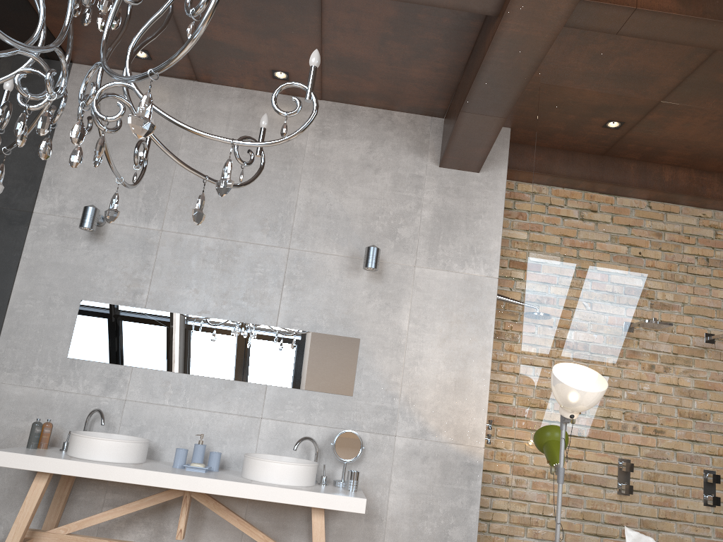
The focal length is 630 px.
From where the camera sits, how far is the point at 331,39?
377 cm

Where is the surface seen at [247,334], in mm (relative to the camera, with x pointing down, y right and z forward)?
(413, -746, 4096)

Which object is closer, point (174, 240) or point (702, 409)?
point (702, 409)

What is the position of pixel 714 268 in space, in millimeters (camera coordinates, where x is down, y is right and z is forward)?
(-15, 2099, 3727)

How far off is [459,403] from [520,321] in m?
0.94

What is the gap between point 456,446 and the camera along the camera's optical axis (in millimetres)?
4024

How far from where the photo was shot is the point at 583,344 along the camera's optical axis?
3.57 meters

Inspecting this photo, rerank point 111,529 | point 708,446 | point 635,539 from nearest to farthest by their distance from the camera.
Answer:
point 635,539
point 708,446
point 111,529

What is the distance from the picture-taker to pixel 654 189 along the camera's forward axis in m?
3.82

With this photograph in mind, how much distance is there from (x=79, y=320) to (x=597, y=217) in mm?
3320

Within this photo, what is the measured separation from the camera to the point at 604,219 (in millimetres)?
3755

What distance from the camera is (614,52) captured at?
354cm

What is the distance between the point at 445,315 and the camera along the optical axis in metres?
4.21

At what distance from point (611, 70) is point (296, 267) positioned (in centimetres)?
230

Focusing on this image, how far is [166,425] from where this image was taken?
3943 millimetres

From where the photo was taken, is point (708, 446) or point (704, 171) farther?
point (704, 171)

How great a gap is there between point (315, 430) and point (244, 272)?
3.73ft

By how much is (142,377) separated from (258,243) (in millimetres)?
1139

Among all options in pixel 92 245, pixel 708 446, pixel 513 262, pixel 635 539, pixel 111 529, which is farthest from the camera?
pixel 513 262

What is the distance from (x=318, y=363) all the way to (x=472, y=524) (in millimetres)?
1394

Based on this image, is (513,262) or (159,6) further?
(513,262)

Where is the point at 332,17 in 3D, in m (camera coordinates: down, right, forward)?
(-1.44, -0.17, 3.57)

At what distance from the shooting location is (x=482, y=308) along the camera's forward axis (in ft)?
13.9
